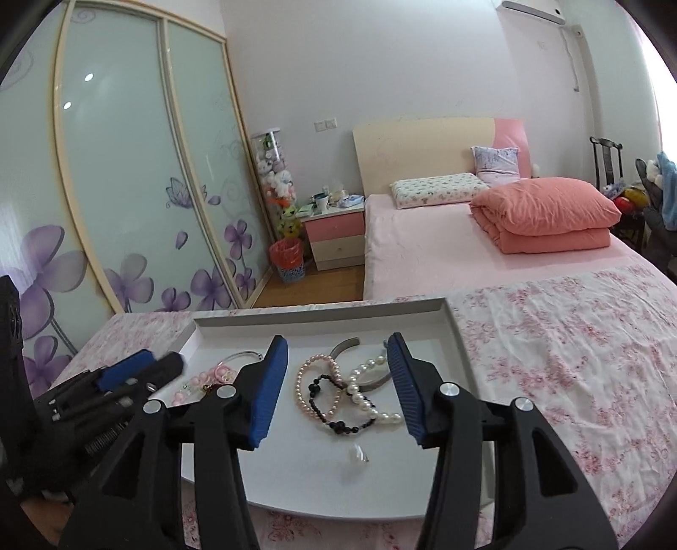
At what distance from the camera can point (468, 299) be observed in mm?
297

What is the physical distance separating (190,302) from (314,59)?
2004 mm

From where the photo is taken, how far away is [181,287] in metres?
1.20

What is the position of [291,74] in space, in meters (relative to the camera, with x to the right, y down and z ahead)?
(-0.384, -1.635, 1.650)

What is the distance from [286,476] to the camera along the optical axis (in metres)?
0.15

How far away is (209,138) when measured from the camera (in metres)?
1.45

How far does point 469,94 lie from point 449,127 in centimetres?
38.4

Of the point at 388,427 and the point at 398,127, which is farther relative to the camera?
the point at 398,127

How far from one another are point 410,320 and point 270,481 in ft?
0.69

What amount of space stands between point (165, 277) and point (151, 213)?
13.07 inches

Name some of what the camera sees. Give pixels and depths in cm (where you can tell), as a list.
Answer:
- black bead bracelet (339, 417)
- flowered sliding wardrobe (127, 178): 84.5 cm
- bed (444, 250): 105.6 cm
- folded salmon quilt (546, 214): 76.8 cm
- pink nightstand (337, 237): 193.0 cm
- white pearl strand (372, 396)

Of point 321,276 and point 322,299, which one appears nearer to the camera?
point 322,299

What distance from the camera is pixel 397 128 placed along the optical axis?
1.75m

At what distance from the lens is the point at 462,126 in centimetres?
164.6

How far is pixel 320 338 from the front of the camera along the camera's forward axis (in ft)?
0.94

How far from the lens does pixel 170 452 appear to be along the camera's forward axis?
4.9 centimetres

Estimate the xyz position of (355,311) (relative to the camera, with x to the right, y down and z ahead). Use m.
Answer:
(0.018, 0.040, 0.282)

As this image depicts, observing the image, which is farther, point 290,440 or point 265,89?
point 265,89
